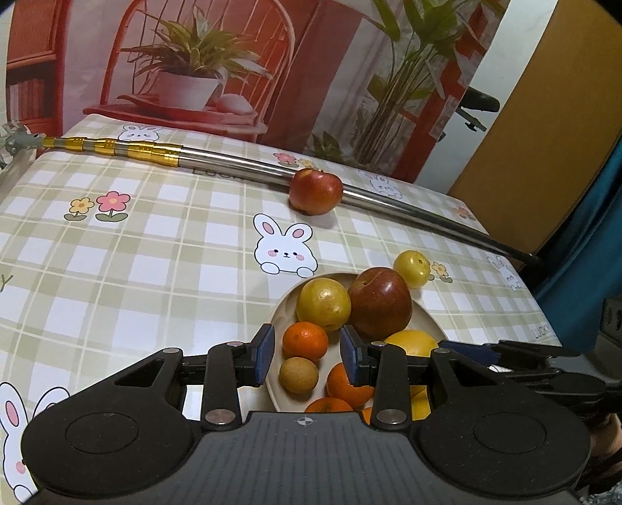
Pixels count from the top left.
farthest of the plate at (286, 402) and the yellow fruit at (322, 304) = yellow fruit
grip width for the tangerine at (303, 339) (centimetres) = 3
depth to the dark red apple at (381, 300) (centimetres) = 24
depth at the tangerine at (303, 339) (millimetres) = 207
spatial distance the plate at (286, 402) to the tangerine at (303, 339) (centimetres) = 5
